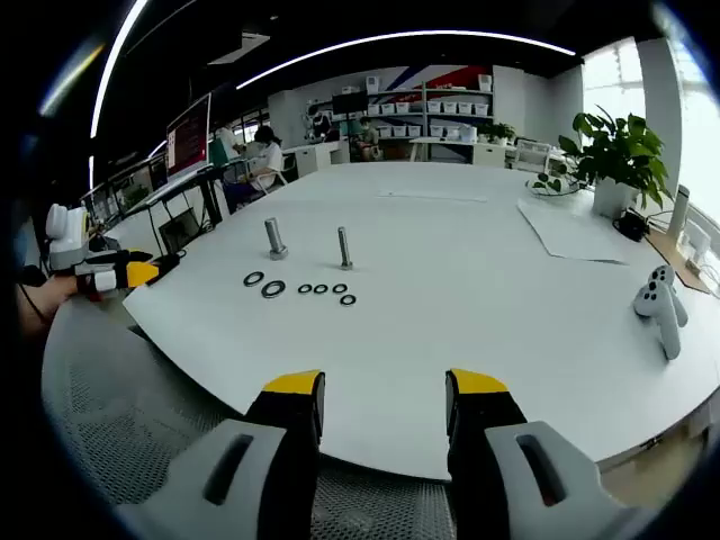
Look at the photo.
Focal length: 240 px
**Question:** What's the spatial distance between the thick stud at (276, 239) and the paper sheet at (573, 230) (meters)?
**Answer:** ~0.61 meters

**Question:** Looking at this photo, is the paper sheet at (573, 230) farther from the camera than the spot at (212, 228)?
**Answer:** no

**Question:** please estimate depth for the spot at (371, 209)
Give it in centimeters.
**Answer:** That's 53 centimeters.

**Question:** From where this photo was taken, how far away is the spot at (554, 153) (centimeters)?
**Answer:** I'd say 213 centimeters.

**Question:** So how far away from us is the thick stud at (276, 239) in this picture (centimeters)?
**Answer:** The thick stud at (276, 239) sits about 36 centimeters away.

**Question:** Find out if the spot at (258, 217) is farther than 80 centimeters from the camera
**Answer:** no

